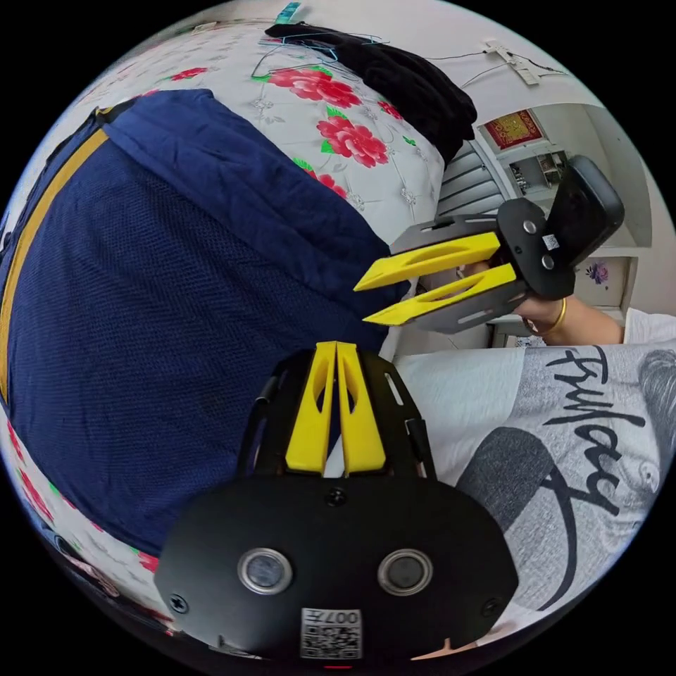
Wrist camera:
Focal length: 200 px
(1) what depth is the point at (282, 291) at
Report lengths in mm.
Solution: About 176 mm
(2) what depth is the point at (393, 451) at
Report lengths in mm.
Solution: About 64 mm
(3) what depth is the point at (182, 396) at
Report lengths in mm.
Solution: About 135 mm
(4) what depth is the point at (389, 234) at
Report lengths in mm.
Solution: About 253 mm
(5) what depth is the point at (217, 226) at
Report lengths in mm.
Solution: About 141 mm
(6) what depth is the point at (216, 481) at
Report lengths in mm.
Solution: About 141 mm
